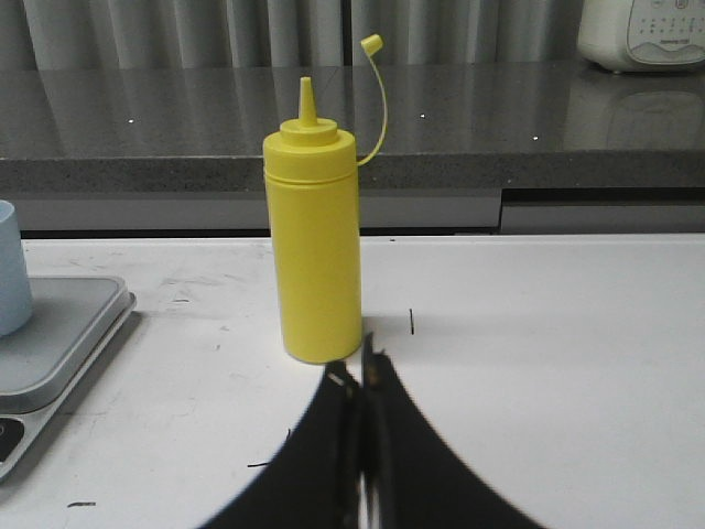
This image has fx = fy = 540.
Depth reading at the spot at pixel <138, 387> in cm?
~38.9 cm
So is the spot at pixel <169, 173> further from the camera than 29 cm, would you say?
yes
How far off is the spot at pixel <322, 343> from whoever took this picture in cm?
~39.4 cm
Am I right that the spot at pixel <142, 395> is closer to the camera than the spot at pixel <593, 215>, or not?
yes
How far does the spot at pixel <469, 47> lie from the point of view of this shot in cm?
~103.4 cm
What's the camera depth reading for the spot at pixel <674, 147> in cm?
~53.3 cm
